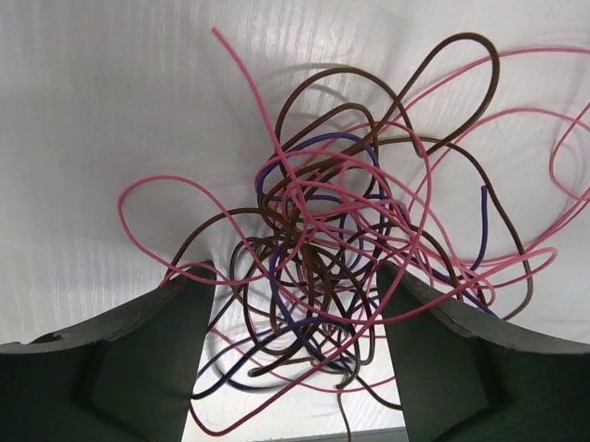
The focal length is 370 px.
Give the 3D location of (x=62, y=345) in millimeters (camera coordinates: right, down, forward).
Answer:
(-42, 22, 63)

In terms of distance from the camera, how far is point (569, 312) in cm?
24.0

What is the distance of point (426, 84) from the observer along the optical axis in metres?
0.137

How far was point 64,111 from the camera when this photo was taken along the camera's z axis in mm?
111

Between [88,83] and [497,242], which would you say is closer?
[88,83]

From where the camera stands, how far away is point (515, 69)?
5.66 inches

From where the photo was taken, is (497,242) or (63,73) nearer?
(63,73)

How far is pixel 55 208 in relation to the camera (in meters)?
0.124

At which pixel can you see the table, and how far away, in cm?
(110, 110), 11.4 cm

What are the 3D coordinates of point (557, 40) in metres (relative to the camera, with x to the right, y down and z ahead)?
(0.103, -0.071, 0.143)

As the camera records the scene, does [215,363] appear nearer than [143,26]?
No

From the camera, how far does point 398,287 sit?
11.8cm

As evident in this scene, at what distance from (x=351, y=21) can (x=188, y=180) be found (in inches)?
3.07

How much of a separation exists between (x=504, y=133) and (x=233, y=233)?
125 mm

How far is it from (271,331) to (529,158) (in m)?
0.147

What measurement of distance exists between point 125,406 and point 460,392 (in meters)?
0.069

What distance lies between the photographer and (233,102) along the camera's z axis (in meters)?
0.123

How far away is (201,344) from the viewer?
0.424 feet
